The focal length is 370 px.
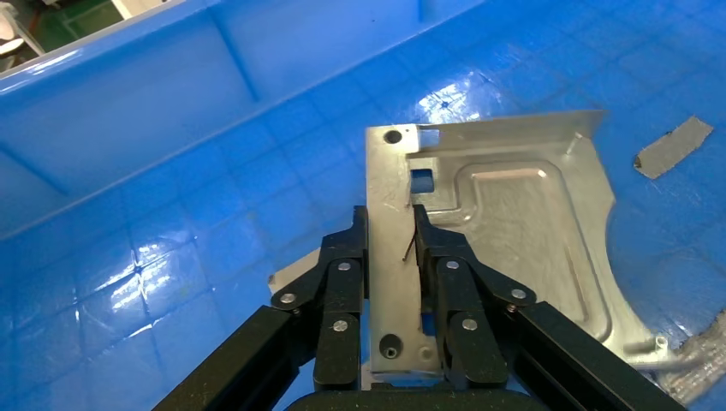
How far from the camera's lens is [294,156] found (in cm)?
25.2

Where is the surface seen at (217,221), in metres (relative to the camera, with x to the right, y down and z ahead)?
(-0.092, 0.007, 0.233)

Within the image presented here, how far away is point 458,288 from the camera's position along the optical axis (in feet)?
0.354

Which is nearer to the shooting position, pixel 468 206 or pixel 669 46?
pixel 468 206

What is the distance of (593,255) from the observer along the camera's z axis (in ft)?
0.543

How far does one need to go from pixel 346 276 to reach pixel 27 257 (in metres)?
0.246

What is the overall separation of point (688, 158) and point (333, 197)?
0.681 feet

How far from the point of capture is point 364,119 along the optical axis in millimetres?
260

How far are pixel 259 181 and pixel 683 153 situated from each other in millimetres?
256

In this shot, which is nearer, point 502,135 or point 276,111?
point 502,135

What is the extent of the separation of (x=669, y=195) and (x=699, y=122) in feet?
0.202

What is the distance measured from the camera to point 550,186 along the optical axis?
0.604 feet

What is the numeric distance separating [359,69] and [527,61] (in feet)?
0.406

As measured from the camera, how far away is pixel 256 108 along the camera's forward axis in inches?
10.66

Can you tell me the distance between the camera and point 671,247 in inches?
7.39

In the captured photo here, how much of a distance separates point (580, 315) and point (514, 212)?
5.3cm

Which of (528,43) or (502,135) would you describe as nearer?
(502,135)

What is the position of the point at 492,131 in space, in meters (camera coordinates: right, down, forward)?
(0.066, -0.040, 0.190)

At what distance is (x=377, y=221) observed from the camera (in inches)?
6.41

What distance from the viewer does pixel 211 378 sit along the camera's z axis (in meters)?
0.081

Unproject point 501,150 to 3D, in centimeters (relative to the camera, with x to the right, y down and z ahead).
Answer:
(7.2, -3.1, 19.4)
